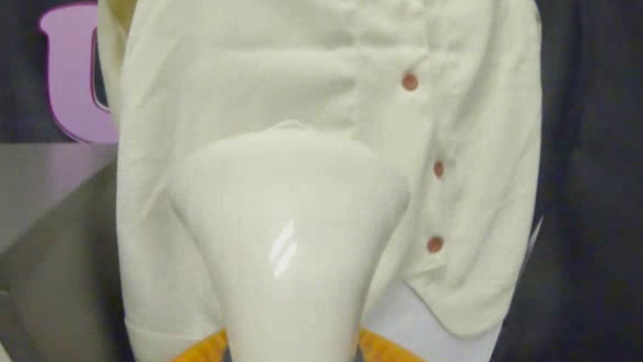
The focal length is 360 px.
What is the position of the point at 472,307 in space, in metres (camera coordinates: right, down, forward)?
(0.147, 0.139, 0.303)

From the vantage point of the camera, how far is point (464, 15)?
278 millimetres

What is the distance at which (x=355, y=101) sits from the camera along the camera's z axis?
0.847ft

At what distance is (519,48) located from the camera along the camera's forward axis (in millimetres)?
307

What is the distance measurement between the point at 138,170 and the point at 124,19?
5.08 inches

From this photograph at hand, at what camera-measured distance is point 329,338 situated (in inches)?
4.25

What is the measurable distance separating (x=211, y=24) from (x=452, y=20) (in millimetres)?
206

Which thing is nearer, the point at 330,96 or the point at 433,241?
the point at 330,96

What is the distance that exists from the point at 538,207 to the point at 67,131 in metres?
1.160

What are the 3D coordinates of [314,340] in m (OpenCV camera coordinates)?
(-0.002, 0.059, 0.106)

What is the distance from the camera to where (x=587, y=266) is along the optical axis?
0.839 m

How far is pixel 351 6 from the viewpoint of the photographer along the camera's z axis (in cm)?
24.7

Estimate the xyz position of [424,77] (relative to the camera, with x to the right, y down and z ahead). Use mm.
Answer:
(85, -96, 272)

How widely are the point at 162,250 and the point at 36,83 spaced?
20.72 inches

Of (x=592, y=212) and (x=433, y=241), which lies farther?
(x=592, y=212)

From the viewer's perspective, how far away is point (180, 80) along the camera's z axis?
0.711 ft

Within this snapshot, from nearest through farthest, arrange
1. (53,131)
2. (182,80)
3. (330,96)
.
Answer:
(182,80), (330,96), (53,131)

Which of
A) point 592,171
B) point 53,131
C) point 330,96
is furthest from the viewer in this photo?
point 592,171

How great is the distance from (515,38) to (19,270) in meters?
0.438

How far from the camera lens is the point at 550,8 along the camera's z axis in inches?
28.78

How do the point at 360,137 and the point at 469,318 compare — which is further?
the point at 469,318

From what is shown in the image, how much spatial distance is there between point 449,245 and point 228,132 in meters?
0.219

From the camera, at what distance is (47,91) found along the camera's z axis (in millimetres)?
476
